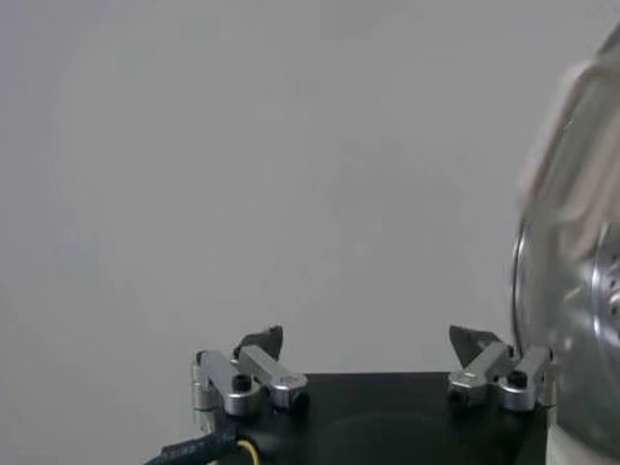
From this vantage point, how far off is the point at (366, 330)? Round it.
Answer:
59 cm
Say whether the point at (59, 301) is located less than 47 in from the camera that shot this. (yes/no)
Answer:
yes
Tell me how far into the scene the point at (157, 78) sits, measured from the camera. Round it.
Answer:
58 cm
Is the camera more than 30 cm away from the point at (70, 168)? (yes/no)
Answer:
yes
